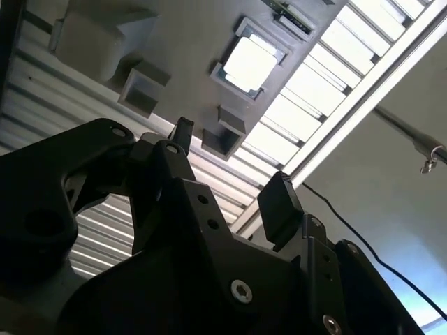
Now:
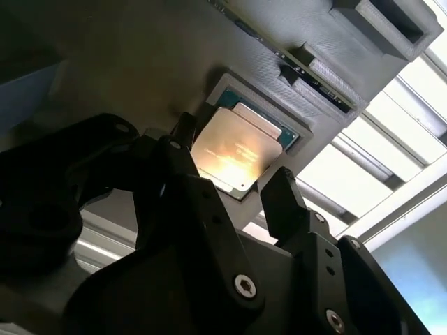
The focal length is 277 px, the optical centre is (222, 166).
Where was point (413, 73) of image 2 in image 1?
[347, 16]
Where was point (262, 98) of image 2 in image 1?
[265, 31]
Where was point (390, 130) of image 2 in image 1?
[339, 52]
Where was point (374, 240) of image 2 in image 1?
[340, 132]
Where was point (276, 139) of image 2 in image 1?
[273, 55]
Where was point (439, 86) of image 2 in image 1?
[362, 23]
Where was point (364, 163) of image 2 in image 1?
[327, 75]
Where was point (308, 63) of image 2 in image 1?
[286, 6]
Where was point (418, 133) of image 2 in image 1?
[355, 53]
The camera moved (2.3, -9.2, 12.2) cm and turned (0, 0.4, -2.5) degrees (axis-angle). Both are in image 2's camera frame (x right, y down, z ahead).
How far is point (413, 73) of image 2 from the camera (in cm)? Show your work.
Same point in image 1: (347, 16)
Lens distortion: small
With the camera's turn undone = (347, 16) rotated by (0, -0.4, 2.5) degrees = (351, 22)
Disparity in x = 351 - 413 = -62 px
Pixels from centre = 351 - 222 = 129 px
Depth = (focal length × move right - pixels from centre × move ahead) / disparity = (277 × 2.3 - 129 × 12.2) / (-62) = (637.1 - 1573.8) / (-62) = -936.7 / (-62) = 15.1 cm
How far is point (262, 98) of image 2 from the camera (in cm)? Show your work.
Same point in image 1: (265, 31)
Lens distortion: small
With the camera's turn undone = (265, 31) rotated by (0, -0.4, 2.5) degrees = (269, 33)
Disparity in y = 33 - 98 = -65 px
Pixels from centre = 33 - 166 = -133 px
Depth = (focal length × move down - pixels from centre × move ahead) / disparity = (277 × (-9.2) - (-133) × 12.2) / (-65) = (-2548.4 - (-1622.6)) / (-65) = -925.8 / (-65) = 14.2 cm
